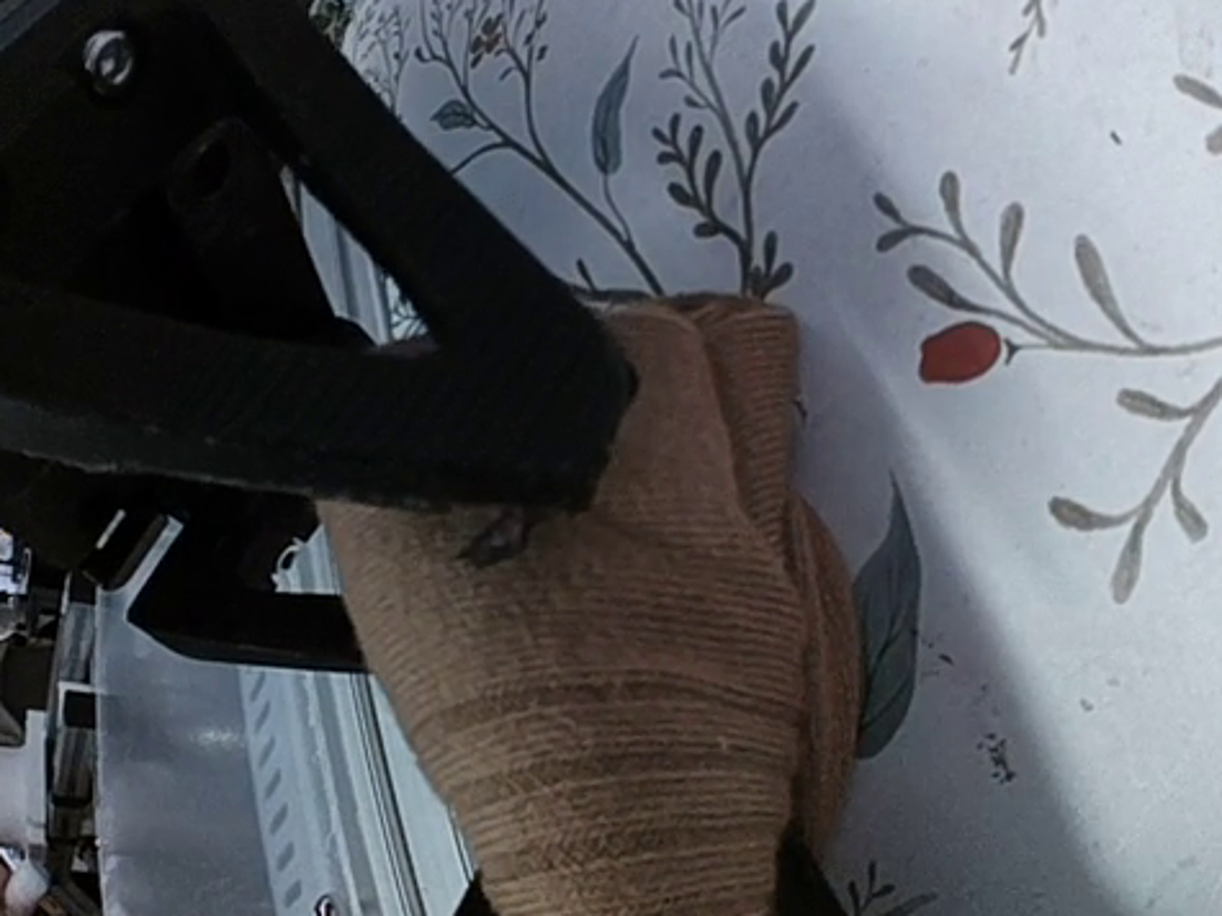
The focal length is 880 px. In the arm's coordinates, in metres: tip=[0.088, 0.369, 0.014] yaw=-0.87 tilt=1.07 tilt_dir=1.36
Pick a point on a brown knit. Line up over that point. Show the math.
Brown knit: at (626, 698)
Where the gripper would land: (729, 829)
Gap right in the image ≈ 0.020 m (measured in the arm's xy plane; from this camera angle, the point appears left of the landing spot)
Gap up in the image ≈ 0.018 m
Image right, in the arm's axes = (cos(yaw), sin(yaw)) = (cos(-0.87), sin(-0.87)) = (0.645, -0.764)
Image up, in the arm's axes = (-sin(yaw), cos(yaw)) = (0.764, 0.645)
Move = gap right * image right + gap up * image up = 0.020 * (0.645, -0.764) + 0.018 * (0.764, 0.645) = (0.027, -0.004) m
Goal = tip + move = (0.088, 0.369) + (0.027, -0.004) = (0.115, 0.365) m
Length of the move = sqrt(0.027^2 + (-0.004)^2) = 0.027 m
Lined up before moving (within 0.02 m)? 0.027 >= 0.02, so no
